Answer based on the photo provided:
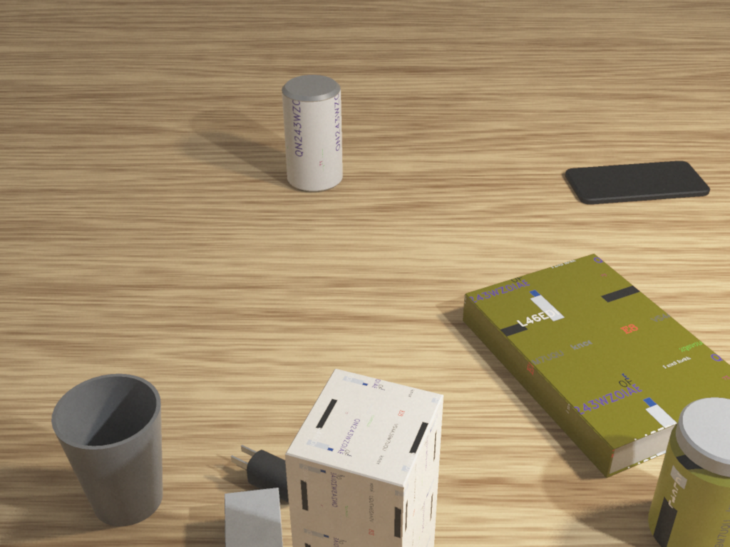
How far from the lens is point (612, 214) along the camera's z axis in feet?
3.345

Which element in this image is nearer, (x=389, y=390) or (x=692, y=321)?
(x=389, y=390)

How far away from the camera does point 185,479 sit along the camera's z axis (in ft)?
2.324

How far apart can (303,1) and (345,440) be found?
4.100ft

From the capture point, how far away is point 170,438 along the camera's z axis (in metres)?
0.744

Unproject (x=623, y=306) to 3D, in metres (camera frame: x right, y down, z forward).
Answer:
(0.237, 0.030, 0.830)

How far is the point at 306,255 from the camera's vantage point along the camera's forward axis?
957 mm

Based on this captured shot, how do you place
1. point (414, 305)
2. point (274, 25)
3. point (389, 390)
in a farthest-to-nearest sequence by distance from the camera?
point (274, 25), point (414, 305), point (389, 390)

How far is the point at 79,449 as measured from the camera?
2.000ft

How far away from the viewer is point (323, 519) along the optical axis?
0.497m

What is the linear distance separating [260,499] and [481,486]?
6.79 inches

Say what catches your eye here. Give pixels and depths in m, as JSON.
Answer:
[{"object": "book", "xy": [597, 357], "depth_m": 0.773}, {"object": "plug", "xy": [264, 471], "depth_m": 0.682}]

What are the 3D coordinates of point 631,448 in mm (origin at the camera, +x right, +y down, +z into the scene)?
(207, 136, 703)

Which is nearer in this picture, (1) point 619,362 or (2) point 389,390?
(2) point 389,390

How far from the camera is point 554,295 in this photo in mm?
843

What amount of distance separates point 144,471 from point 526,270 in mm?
457

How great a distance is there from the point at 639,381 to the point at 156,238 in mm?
528

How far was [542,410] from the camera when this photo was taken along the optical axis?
0.768m
